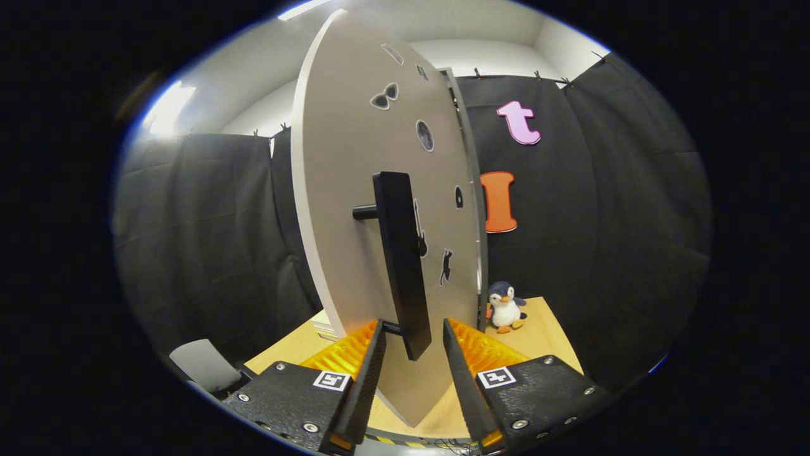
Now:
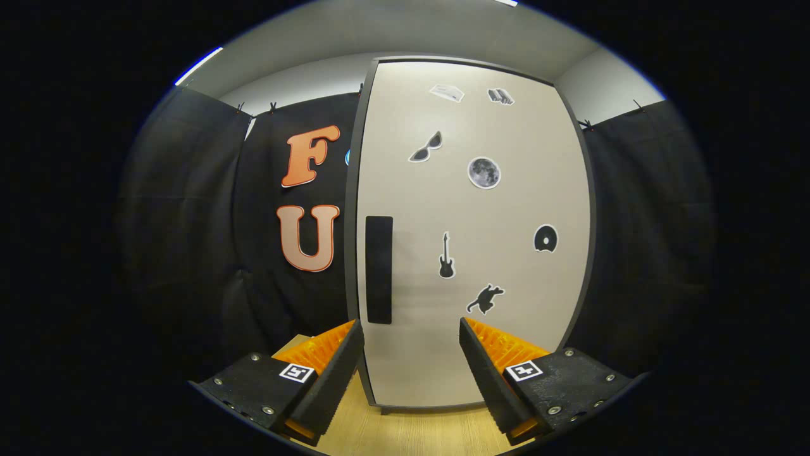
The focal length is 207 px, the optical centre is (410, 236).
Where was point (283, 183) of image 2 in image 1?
hidden
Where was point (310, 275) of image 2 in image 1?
hidden
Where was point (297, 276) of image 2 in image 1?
hidden
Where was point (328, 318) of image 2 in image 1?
hidden
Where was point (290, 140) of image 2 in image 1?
hidden
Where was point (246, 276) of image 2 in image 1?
[294, 259]
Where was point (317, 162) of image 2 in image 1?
hidden
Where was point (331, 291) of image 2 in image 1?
hidden
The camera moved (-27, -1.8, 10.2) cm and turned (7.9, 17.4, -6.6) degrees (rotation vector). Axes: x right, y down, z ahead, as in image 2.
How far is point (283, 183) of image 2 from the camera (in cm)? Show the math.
Same point in image 1: hidden, so can't triangulate
Depth by eye: about 74.5 cm
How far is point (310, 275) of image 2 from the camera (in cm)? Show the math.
Same point in image 1: hidden, so can't triangulate
Depth by eye: about 77.2 cm
